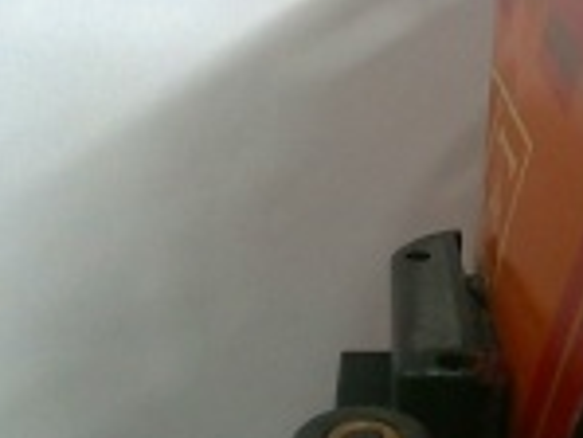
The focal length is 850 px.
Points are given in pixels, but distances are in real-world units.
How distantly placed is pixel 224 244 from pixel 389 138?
3.5 cm

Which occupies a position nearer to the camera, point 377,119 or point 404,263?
point 404,263

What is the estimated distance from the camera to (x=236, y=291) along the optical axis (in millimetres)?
123

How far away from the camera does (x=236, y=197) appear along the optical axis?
13.0cm

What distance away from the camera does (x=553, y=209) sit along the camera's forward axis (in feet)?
0.244

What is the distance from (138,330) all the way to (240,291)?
0.015 meters

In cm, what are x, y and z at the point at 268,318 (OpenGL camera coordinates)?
(-0.3, -1.4, -12.2)

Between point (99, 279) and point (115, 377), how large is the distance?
0.047ft

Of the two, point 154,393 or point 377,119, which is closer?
point 154,393

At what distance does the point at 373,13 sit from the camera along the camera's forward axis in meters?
0.154

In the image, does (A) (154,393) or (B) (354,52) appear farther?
(B) (354,52)

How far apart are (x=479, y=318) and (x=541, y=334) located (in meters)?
0.015

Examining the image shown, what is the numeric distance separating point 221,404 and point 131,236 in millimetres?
28

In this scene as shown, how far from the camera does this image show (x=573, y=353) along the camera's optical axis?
0.069m

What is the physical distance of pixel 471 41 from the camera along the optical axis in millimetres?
156

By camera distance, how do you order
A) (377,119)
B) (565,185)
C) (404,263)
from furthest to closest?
(377,119), (404,263), (565,185)

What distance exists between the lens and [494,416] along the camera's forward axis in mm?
78

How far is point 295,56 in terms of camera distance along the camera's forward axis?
5.73 inches

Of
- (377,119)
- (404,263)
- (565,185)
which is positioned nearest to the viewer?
(565,185)

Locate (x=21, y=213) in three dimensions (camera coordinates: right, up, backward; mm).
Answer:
(-37, 1, -122)

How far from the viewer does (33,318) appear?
4.53 inches

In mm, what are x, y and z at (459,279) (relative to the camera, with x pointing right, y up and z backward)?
(19, -7, -95)

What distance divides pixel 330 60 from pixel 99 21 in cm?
3.7
